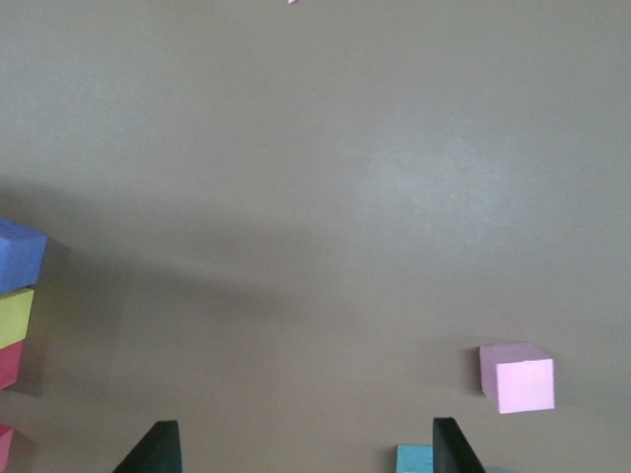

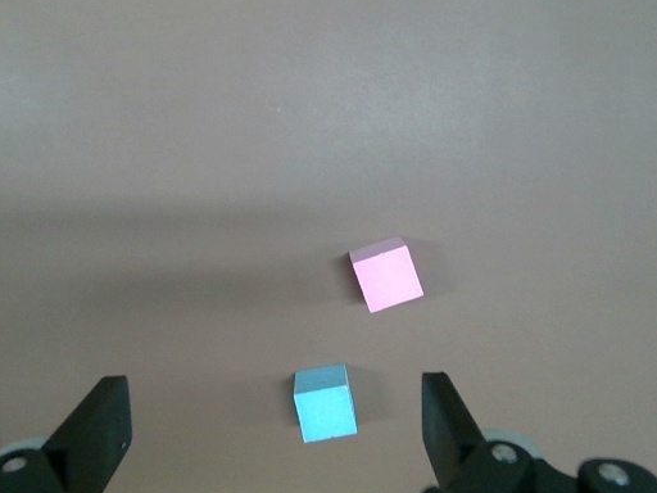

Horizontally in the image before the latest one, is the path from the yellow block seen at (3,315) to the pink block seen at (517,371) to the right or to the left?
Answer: right
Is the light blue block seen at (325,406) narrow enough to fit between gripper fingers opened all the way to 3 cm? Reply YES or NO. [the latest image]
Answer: NO
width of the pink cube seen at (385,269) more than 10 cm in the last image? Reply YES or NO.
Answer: NO
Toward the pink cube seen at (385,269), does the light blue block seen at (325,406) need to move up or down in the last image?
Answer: up
